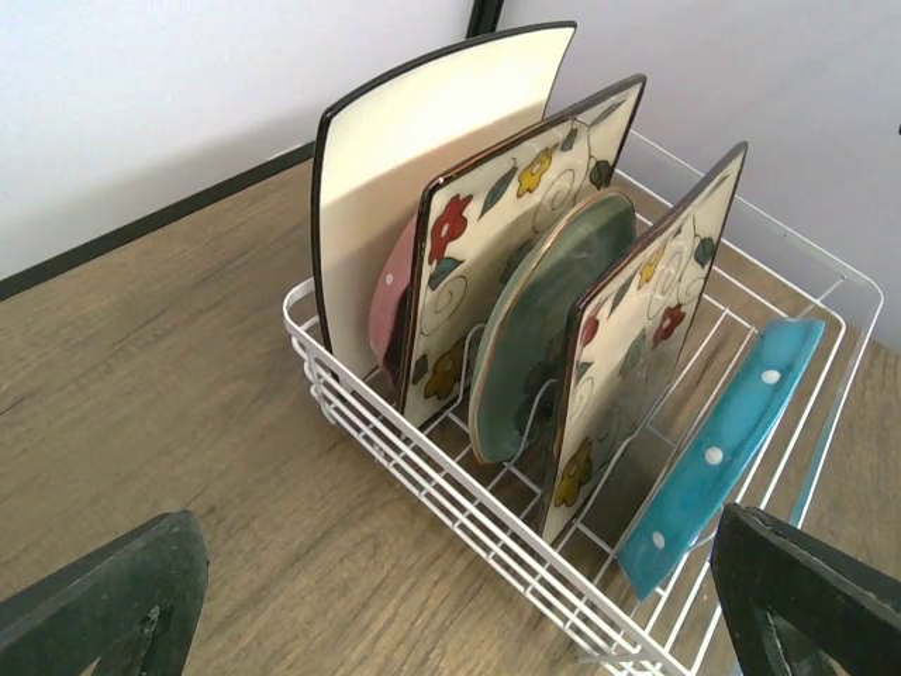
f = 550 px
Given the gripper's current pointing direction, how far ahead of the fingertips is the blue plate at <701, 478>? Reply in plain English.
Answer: The fingertips would draw level with the blue plate at <701, 478> after a forward move of 5.7 inches.
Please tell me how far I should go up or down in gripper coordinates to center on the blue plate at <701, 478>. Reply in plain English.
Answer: The gripper's vertical error to the blue plate at <701, 478>, expressed in its own frame, is 4.0 inches down.
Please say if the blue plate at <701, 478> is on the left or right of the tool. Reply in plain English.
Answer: With respect to the fingers, the blue plate at <701, 478> is located on the right.
